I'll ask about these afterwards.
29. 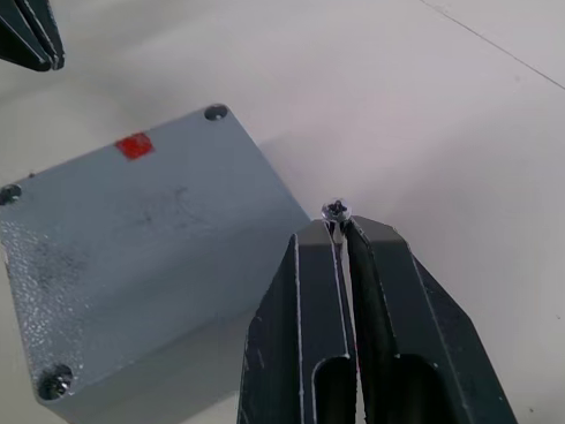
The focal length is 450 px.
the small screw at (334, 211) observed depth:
4.5 inches.
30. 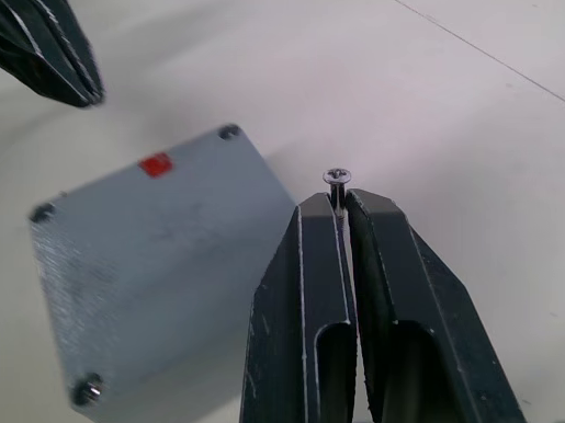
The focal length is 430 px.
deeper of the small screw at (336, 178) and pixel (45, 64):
Pixel (45, 64).
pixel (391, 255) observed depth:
2.7 inches.
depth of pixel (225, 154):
5.8 inches.
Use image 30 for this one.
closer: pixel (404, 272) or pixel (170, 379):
Pixel (404, 272).
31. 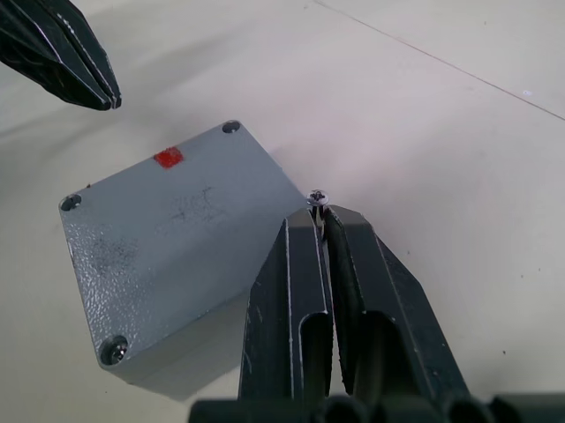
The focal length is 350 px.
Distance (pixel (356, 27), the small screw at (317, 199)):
9.8 inches.
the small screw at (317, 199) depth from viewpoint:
4.5 inches.
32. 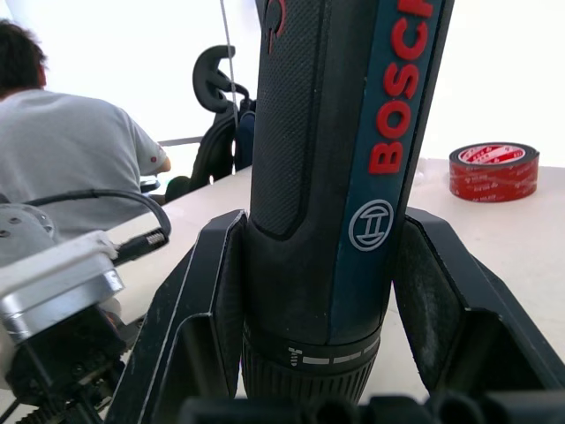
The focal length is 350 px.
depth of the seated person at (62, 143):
33.3 inches.
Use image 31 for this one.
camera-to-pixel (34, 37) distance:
4.7 inches.
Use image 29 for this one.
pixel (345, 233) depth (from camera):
4.1 inches.
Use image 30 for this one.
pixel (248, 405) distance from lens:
2.3 inches.
